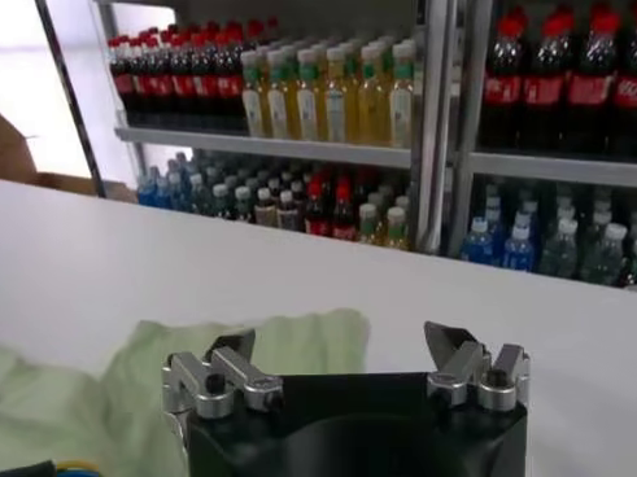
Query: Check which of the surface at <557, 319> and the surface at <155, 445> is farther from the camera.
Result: The surface at <557, 319>
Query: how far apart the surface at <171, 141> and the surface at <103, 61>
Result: 121.2 centimetres
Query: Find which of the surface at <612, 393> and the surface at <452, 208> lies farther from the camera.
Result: The surface at <452, 208>
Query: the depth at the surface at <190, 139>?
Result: 112.9 centimetres
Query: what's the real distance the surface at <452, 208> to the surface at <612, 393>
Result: 66.6 centimetres
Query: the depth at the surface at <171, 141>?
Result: 116.7 centimetres
